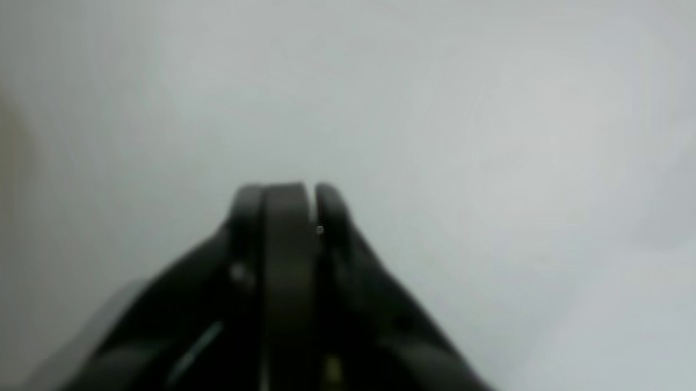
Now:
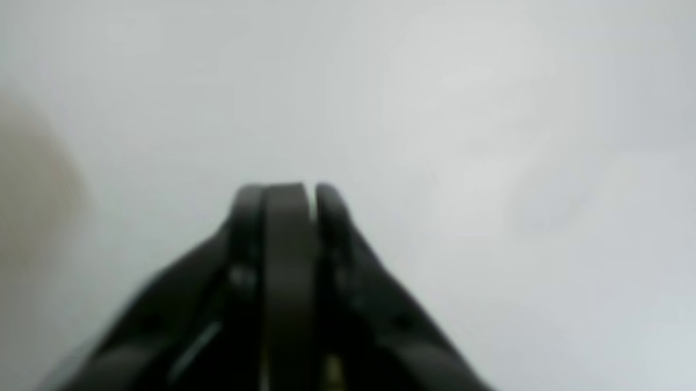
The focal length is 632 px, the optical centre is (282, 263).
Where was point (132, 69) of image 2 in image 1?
[414, 30]
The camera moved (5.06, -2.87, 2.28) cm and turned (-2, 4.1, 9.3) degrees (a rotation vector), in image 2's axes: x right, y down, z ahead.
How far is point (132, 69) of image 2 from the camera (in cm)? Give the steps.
Match in image 1: (414, 30)
Lens distortion: small
Corrected for the turn = (414, 30) rotated by (2, -4.1, -9.3) degrees = (328, -8)
Disparity in x = 328 - 132 = 196 px
Pixels from centre = 328 - 282 = 46 px
Depth = (focal length · move right - pixels from centre · move ahead) / disparity = (632 · 5.06 - 46 · 2.28) / 196 = (3197.92 - 104.88) / 196 = 3093.04 / 196 = 15.8 cm
